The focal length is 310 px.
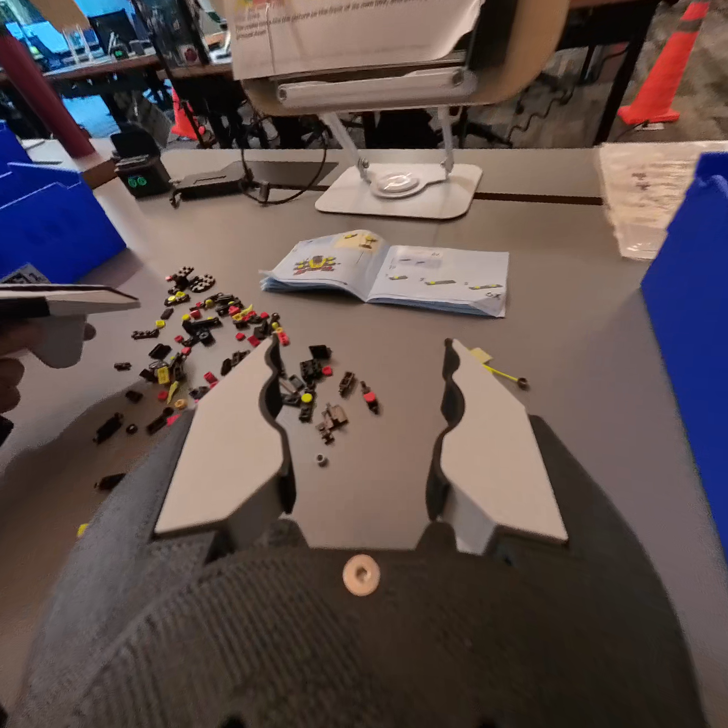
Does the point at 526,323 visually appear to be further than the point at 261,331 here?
No

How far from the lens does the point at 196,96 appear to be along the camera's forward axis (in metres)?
1.79

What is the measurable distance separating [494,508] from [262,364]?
8.3 cm

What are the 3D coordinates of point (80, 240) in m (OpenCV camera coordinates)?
(-0.386, -0.168, 0.416)

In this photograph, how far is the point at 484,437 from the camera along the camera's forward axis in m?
0.08

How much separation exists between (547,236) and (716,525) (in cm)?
29.5

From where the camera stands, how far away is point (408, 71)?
0.30 metres

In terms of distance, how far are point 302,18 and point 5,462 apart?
1.619ft

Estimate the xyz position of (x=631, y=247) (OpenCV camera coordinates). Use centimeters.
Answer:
(27.2, -11.8, 31.0)

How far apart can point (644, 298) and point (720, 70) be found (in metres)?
4.17

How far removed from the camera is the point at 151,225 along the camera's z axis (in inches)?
20.02

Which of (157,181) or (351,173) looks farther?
(157,181)

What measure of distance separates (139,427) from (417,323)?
26.0cm

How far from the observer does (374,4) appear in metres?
0.28

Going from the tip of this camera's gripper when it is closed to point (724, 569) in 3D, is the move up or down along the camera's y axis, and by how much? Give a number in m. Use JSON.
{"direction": "down", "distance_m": 0.118}

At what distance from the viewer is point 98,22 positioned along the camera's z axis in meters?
2.33

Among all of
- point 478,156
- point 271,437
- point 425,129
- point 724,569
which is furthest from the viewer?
point 425,129

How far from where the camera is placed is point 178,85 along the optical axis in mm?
1766

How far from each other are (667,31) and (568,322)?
17.947ft

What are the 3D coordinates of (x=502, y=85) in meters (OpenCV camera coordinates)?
(0.127, -0.256, 0.281)

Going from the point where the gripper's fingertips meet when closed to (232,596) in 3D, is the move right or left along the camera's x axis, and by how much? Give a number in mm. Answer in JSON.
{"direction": "left", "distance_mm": 20}

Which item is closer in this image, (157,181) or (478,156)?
(478,156)

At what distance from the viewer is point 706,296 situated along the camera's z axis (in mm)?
188

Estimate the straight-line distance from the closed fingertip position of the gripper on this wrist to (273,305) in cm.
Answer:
21.4

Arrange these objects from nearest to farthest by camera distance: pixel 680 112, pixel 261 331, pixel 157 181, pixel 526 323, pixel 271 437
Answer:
pixel 271 437
pixel 526 323
pixel 261 331
pixel 157 181
pixel 680 112

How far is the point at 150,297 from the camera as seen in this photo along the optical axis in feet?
1.24

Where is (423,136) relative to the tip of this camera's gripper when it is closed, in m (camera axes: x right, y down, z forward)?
(0.362, -1.365, 1.701)
